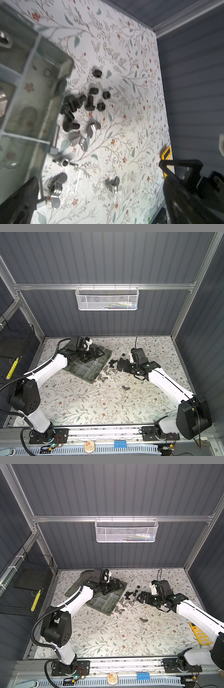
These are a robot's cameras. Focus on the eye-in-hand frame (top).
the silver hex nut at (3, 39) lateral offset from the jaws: left: 0.152 metres
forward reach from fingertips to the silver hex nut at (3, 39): 0.165 metres
